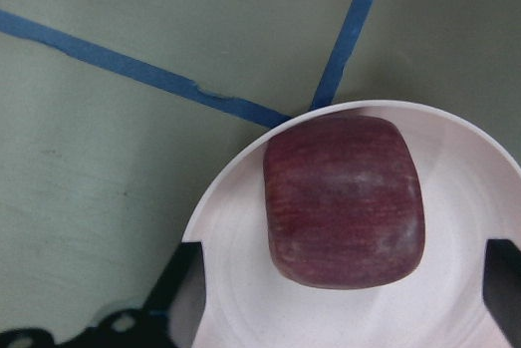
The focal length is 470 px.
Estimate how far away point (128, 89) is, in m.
0.227
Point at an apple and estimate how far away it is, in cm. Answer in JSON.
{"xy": [342, 201], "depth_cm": 17.2}
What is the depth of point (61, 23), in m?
0.217
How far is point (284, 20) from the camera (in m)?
0.228
